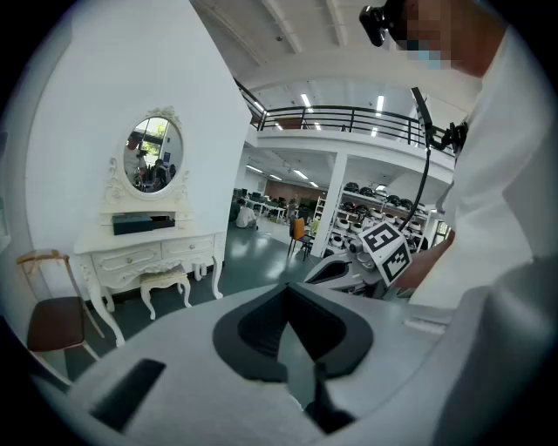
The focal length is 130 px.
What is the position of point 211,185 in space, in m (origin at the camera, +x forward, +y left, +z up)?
(1.265, 0.740, 0.400)

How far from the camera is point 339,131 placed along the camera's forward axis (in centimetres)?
252.5

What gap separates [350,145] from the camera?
97.00 inches

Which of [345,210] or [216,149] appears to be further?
[345,210]

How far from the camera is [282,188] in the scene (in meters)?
5.72

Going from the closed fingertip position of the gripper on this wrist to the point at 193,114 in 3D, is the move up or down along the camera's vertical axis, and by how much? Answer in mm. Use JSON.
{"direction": "up", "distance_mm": 977}

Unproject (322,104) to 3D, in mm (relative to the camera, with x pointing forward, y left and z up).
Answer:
(2676, -1075, 3176)

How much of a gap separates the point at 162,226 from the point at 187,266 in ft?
2.63

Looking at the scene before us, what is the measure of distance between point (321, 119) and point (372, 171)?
6.351ft

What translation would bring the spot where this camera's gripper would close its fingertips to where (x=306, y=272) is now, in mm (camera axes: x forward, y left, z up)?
(2203, -452, -842)

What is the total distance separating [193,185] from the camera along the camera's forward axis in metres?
1.08

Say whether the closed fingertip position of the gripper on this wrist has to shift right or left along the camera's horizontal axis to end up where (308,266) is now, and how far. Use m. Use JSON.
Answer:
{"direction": "right", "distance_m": 0.524}

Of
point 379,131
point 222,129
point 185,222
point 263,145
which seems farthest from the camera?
point 263,145

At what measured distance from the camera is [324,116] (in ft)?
9.32

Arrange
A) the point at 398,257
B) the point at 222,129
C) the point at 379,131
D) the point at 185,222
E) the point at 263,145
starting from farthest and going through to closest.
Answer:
the point at 263,145, the point at 379,131, the point at 222,129, the point at 185,222, the point at 398,257

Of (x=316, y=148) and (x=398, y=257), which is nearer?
(x=398, y=257)

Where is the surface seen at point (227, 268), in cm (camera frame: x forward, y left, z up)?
(184.0, 80.4, -67.9)

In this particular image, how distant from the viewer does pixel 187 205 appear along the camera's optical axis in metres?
1.07

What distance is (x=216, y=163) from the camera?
122.4 centimetres

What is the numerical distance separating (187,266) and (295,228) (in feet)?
6.39

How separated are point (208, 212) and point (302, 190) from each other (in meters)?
4.76

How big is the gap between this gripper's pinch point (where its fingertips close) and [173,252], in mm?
953

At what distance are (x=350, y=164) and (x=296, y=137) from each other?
158.0 cm

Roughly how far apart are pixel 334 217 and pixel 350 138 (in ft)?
5.95

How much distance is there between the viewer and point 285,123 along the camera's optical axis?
3360 millimetres

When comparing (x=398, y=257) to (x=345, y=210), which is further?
(x=345, y=210)

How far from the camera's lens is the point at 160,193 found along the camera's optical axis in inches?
32.17
